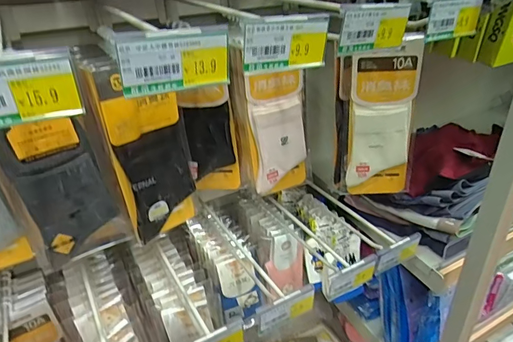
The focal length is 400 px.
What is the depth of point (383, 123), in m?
0.56
